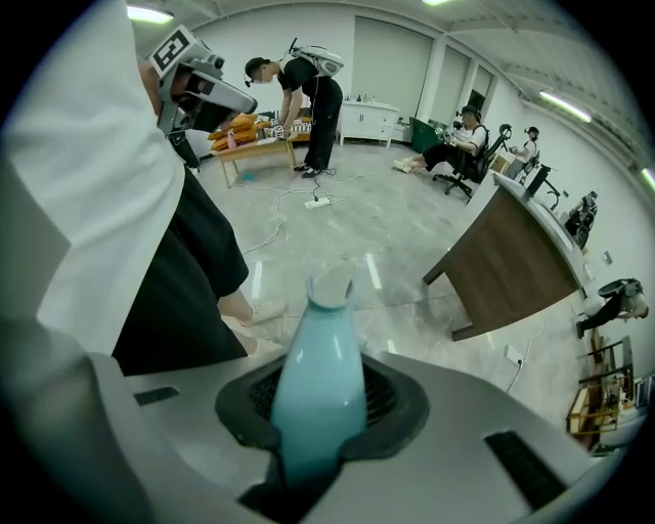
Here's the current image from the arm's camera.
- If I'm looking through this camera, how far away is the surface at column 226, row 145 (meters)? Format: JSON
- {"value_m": 1.314}
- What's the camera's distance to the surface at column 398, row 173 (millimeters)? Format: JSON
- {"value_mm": 1812}
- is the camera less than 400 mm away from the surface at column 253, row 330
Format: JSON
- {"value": false}
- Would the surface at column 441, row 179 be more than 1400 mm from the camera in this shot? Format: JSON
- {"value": true}
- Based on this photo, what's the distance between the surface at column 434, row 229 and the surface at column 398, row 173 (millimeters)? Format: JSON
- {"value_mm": 1107}
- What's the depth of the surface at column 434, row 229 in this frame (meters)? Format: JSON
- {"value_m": 1.225}
